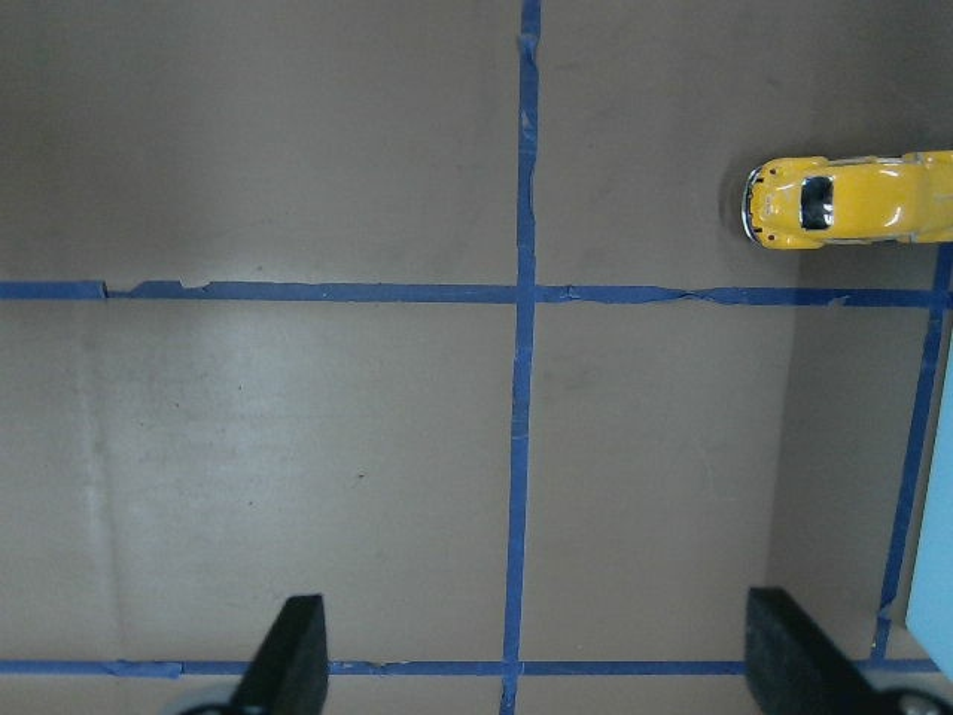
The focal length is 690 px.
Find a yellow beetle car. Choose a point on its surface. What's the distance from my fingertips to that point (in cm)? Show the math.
Where the fingertips would meet: at (530, 607), depth ≈ 16.0 cm
Yellow beetle car: at (812, 201), depth ≈ 35.2 cm
Forward = object depth − fingertip depth = 35.2 − 16.0 = 19.2 cm
Right of the fingertips ≈ 15.7 cm
Down from the fingertips ≈ -13.7 cm
Distance = √(forward² + right² + down²) = √(19.2² + 15.7² + (-13.7)²) = 28.3 cm
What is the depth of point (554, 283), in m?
0.39
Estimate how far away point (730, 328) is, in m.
0.40
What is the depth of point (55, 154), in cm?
36.6
